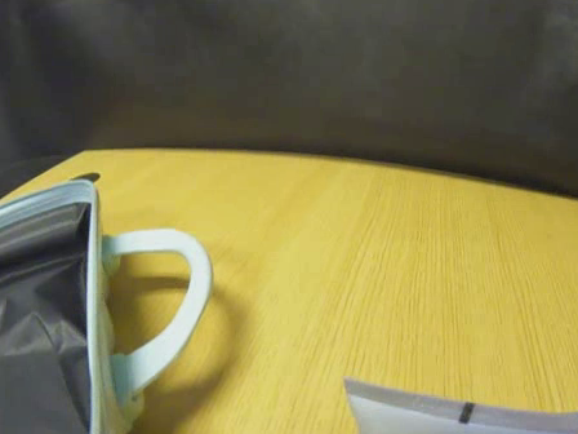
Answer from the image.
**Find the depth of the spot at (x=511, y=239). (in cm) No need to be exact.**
It's 34 cm away.

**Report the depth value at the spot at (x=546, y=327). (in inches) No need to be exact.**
About 9 in.

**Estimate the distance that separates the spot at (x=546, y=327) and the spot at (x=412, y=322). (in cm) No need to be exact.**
10 cm

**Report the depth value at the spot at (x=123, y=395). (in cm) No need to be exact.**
16 cm or so.

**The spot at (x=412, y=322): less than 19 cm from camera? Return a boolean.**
False

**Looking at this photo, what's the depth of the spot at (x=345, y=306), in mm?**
The camera is 265 mm from the spot at (x=345, y=306).

